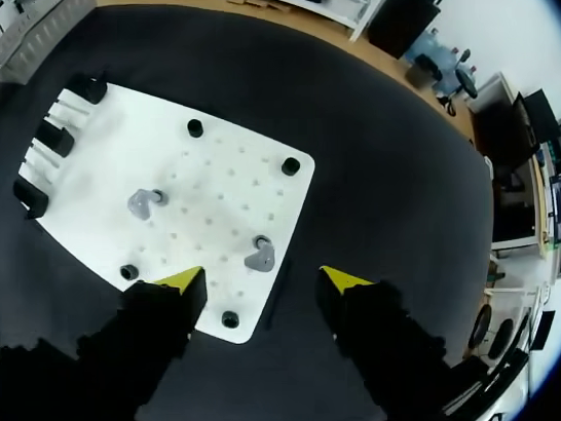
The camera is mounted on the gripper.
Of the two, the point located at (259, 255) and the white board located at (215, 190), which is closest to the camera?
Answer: The point located at (259, 255).
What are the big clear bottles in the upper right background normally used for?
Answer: They are normally used for holding drinking water.
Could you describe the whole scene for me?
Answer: A white board dotted with small grey marks sits on a dark surface, with black round knobs near its corners, black clip-like pieces along one end and two small grey parts on it. Two black gripper fingers with yellow tips reach in from the bottom. Around the edges there is a cluttered room with a wooden floor, shelves and large clear bottles.
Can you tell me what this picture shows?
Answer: A gripper with yellow-tipped black fingers is held over a white board with small grey pieces and black knobs on a dark surface.
